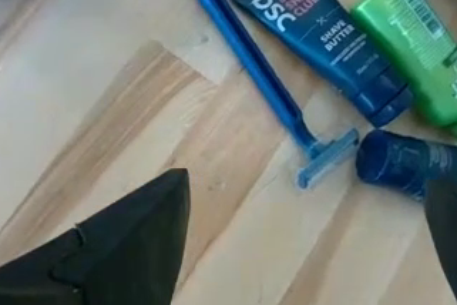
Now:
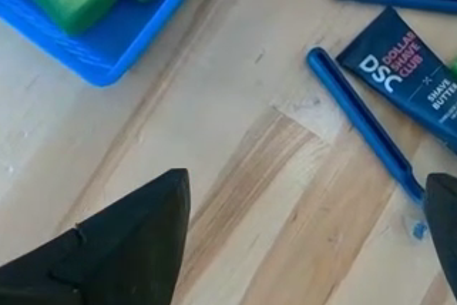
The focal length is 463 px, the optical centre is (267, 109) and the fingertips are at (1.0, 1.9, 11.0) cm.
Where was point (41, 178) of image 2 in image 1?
out of view
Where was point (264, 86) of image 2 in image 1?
[146, 18]
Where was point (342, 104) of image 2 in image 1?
[232, 44]
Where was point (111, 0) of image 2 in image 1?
out of view
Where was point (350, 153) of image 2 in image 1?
[238, 96]
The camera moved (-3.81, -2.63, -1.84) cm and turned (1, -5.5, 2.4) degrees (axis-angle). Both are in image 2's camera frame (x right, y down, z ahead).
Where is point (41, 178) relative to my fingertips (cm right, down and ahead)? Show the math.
Same point in image 1: out of view, so can't triangulate
Estimated depth: about 23.8 cm
Right of the camera = (x - centre x) * depth / focal length = (41 - 267) * 23.8 / 463 = -11.6 cm
Down from the camera = (y - centre y) * depth / focal length = (178 - 109) * 23.8 / 463 = 3.5 cm
From the fingertips = (right, down, depth) - fingertips = (-11.6, 3.5, 23.8) - (1.0, 1.9, 11.0) = (-12.6, 1.6, 12.8) cm
If I closed now, would that point be between the fingertips? no
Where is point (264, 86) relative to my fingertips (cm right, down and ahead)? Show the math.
Same point in image 1: (146, 18)
Lens distortion: small
Corrected for the turn = (146, 18) rotated by (-1, 5.5, -2.4) degrees = (189, 32)
Shift in x = 189 - 264 = -75 px
Pixels from centre = 189 - 267 = -78 px
Depth = (focal length * move right - pixels from centre * move ahead) / shift = (463 * (-3.81) - (-78) * (-1.84)) / (-75) = (-1764.03 - 143.52) / (-75) = -1907.55 / (-75) = 25.4 cm
Right of the camera = (x - centre x) * depth / focal length = (264 - 267) * 25.4 / 463 = -0.2 cm
Down from the camera = (y - centre y) * depth / focal length = (86 - 109) * 25.4 / 463 = -1.3 cm
From the fingertips = (right, down, depth) - fingertips = (-0.2, -1.3, 25.4) - (1.0, 1.9, 11.0) = (-1.2, -3.2, 14.4) cm
If I closed now, would that point be between the fingertips? no
